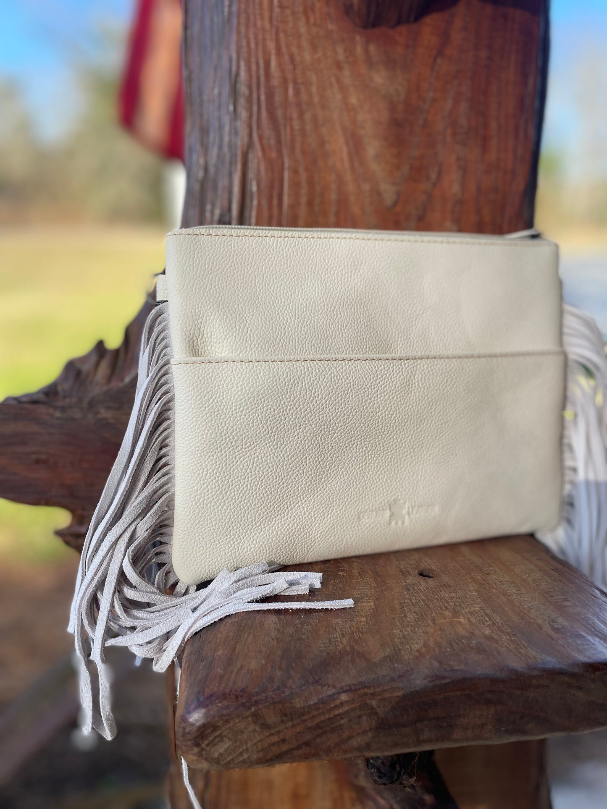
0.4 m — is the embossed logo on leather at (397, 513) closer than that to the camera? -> no
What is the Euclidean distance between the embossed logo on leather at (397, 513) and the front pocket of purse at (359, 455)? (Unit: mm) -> 47 mm
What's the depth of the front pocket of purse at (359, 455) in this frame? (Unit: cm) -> 55.1 cm
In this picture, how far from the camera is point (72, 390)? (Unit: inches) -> 23.5 in
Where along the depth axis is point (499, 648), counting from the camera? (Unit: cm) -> 46.4 cm
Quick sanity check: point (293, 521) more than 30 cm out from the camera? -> yes
